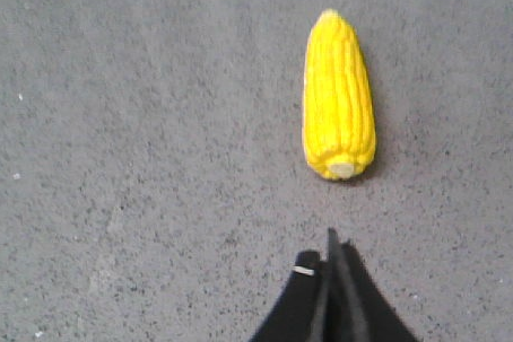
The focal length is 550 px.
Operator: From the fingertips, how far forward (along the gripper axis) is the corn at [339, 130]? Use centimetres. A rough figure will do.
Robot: 25
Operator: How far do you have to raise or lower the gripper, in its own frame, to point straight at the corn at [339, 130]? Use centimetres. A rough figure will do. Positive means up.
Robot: -5
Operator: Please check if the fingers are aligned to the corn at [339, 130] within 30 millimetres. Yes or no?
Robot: No.
